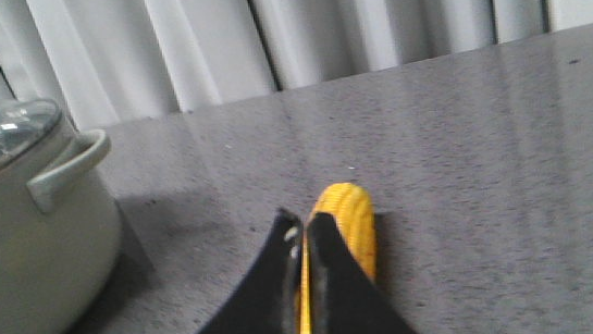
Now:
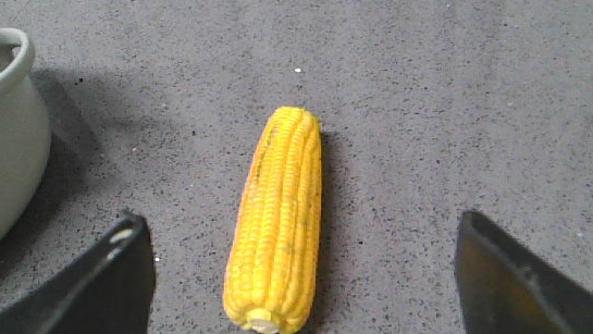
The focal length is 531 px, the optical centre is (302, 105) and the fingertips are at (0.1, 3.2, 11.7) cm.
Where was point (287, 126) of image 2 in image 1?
[337, 196]
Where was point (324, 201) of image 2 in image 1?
[381, 272]
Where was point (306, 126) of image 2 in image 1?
[356, 196]
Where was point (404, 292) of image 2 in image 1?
out of view
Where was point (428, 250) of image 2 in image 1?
[494, 305]
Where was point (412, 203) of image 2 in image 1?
[474, 264]
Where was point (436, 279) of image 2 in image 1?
[506, 330]
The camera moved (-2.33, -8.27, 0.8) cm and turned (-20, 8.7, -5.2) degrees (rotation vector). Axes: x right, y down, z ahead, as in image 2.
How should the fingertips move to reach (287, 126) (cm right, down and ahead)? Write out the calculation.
Match in image 1: (337, 196)
Lens distortion: small
Corrected for the turn = (337, 196) rotated by (20, -8.7, 5.2) degrees = (256, 8)
Disparity in y = 8 - 126 = -118 px
Pixels from centre = 8 - 105 = -97 px
Depth = (focal length * move down - pixels from centre * move ahead) / disparity = (531 * (-8.27) - (-97) * 0.8) / (-118) = (-4391.37 - (-77.6)) / (-118) = -4313.77 / (-118) = 36.6 cm
Right of the camera = (x - centre x) * depth / focal length = (287 - 302) * 36.6 / 531 = -1.0 cm
Down from the camera = (y - centre y) * depth / focal length = (126 - 105) * 36.6 / 531 = 1.4 cm
From the fingertips = (right, down, depth) - fingertips = (-1.0, 1.4, 36.6) - (0.1, 3.2, 11.7) = (-1.1, -1.8, 24.9) cm
Between the fingers? no
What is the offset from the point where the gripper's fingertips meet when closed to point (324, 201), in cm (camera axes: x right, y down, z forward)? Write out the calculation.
Match in image 1: (381, 272)
Lens distortion: small
Corrected for the turn = (381, 272) rotated by (20, -8.7, 5.2) degrees = (291, 83)
Disparity in y = 83 - 201 = -118 px
Pixels from centre = 83 - 105 = -22 px
Depth = (focal length * move down - pixels from centre * move ahead) / disparity = (531 * (-8.27) - (-22) * 0.8) / (-118) = (-4391.37 - (-17.6)) / (-118) = -4373.77 / (-118) = 37.1 cm
Right of the camera = (x - centre x) * depth / focal length = (324 - 302) * 37.1 / 531 = 1.5 cm
Down from the camera = (y - centre y) * depth / focal length = (201 - 105) * 37.1 / 531 = 6.7 cm
From the fingertips = (right, down, depth) - fingertips = (1.5, 6.7, 37.1) - (0.1, 3.2, 11.7) = (1.4, 3.5, 25.4) cm
Between the fingers? no
